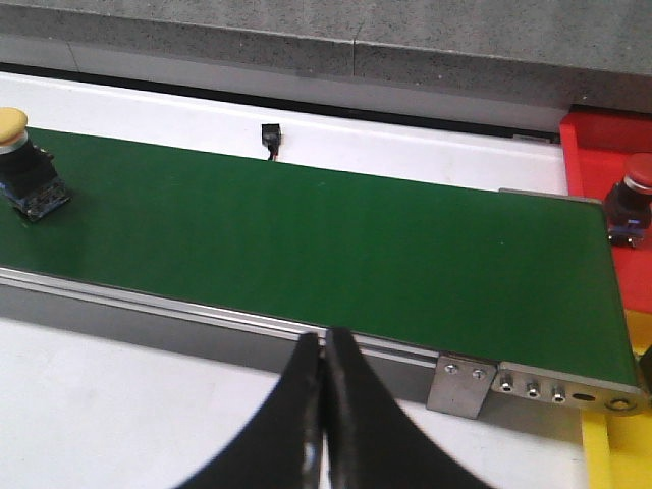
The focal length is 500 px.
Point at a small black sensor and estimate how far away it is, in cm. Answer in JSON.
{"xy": [271, 137], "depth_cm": 53.5}
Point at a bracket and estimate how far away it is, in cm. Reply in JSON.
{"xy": [458, 384], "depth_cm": 30.7}
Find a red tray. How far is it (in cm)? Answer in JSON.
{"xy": [597, 137], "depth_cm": 51.5}
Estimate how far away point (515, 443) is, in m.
0.324
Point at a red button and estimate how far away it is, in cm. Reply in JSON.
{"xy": [630, 197], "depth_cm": 40.3}
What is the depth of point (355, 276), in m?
0.333
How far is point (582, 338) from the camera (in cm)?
29.7
